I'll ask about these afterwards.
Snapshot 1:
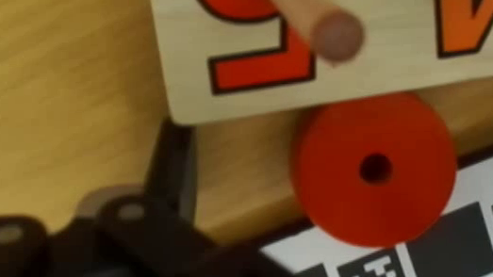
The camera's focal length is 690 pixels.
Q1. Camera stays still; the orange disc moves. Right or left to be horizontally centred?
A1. left

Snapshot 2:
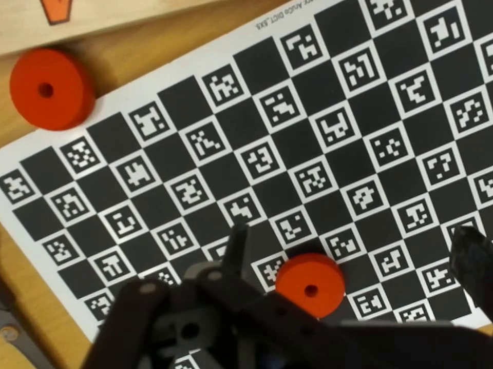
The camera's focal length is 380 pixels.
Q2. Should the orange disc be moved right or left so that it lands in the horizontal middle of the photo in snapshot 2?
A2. right

